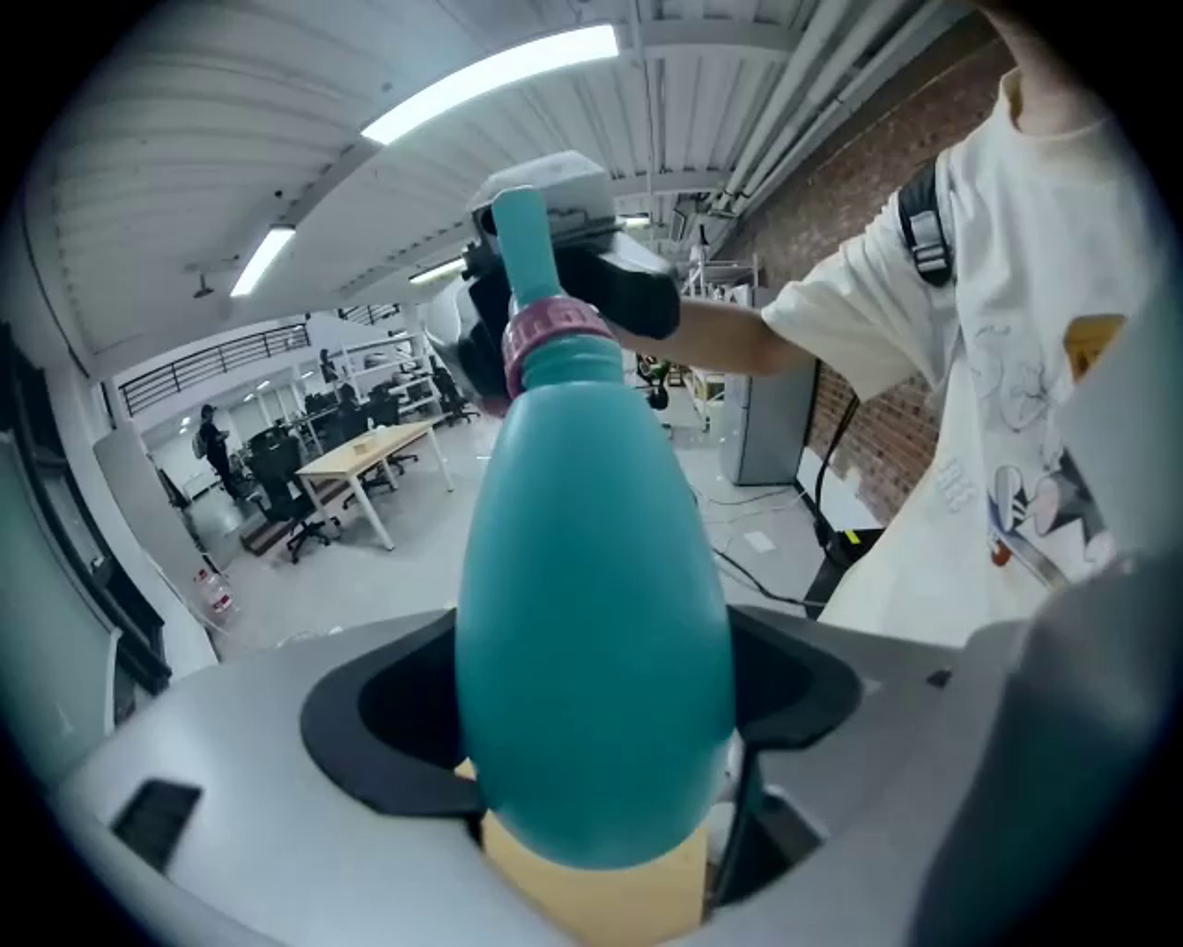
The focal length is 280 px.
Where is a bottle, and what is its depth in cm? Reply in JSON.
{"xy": [588, 631], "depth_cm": 5.9}
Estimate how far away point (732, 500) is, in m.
2.153
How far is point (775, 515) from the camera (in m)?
1.923
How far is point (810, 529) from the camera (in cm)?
171.5
